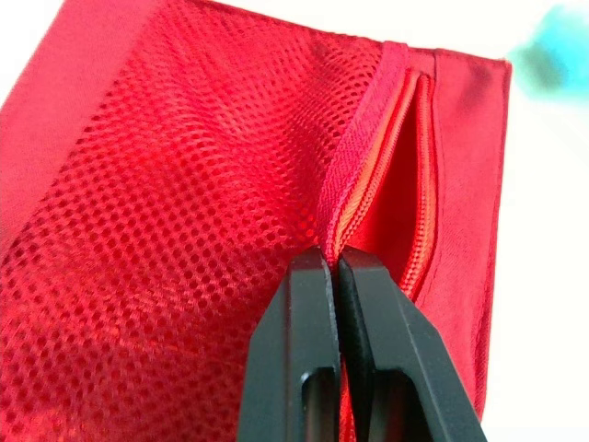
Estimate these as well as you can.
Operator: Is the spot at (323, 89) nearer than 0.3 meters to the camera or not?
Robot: yes
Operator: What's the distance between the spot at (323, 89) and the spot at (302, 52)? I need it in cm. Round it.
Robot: 2 centimeters
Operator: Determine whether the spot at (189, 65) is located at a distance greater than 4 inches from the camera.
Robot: yes
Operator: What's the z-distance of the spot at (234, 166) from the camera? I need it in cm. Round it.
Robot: 11 centimeters
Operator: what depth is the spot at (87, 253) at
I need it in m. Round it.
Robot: 0.11 meters
